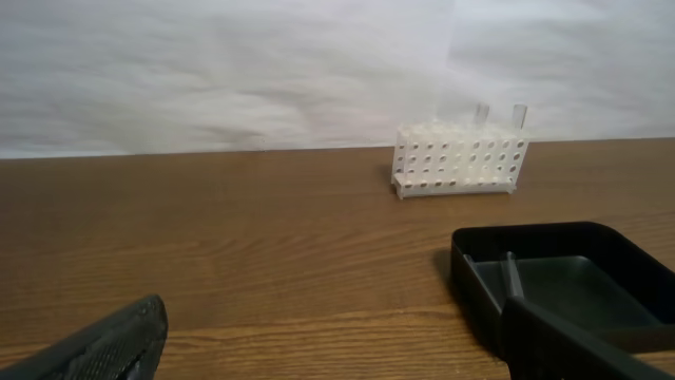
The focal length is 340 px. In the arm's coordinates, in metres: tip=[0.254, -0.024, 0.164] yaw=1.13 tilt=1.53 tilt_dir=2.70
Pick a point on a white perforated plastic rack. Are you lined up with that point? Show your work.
White perforated plastic rack: at (456, 158)
Where the gripper would land if lowered straight down: below the image
Gap right in the image ~ 0.165 m
Gap up in the image ~ 0.374 m
Image right, in the arm's axes = (cos(yaw), sin(yaw)) = (cos(1.13), sin(1.13)) = (0.427, 0.904)
Image up, in the arm's axes = (-sin(yaw), cos(yaw)) = (-0.904, 0.427)
Move = gap right * image right + gap up * image up = 0.165 * (0.427, 0.904) + 0.374 * (-0.904, 0.427) = (-0.268, 0.309) m
New position = tip + move = (0.254, -0.024) + (-0.268, 0.309) = (-0.014, 0.285) m
Distance to move = sqrt((-0.268)**2 + 0.309**2) = 0.409 m
Lined up (within 0.02 m)? 0.409 >= 0.02, so no
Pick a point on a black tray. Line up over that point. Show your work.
Black tray: at (594, 279)
Where the gripper would land if lowered straight down: below the image
Gap right in the image ~ 0.271 m
Gap up in the image ~ 0.204 m
Image right, in the arm's axes = (cos(yaw), sin(yaw)) = (cos(1.13), sin(1.13)) = (0.427, 0.904)
Image up, in the arm's axes = (-sin(yaw), cos(yaw)) = (-0.904, 0.427)
Move = gap right * image right + gap up * image up = 0.271 * (0.427, 0.904) + 0.204 * (-0.904, 0.427) = (-0.069, 0.332) m
New position = tip + move = (0.254, -0.024) + (-0.069, 0.332) = (0.185, 0.308) m
Distance to move = sqrt((-0.069)**2 + 0.332**2) = 0.339 m
Lined up before the move (within 0.02 m)? 0.339 >= 0.02, so no
